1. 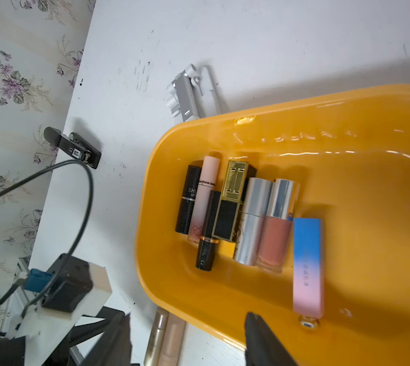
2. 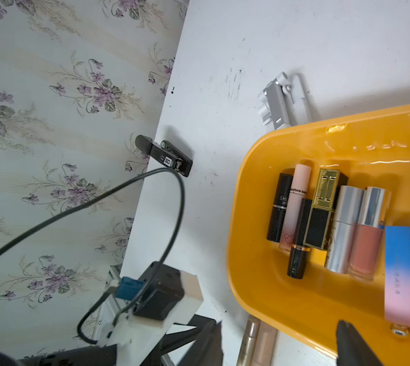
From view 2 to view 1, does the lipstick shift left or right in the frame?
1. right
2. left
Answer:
2. left
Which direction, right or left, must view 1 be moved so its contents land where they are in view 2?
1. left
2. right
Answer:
2. right
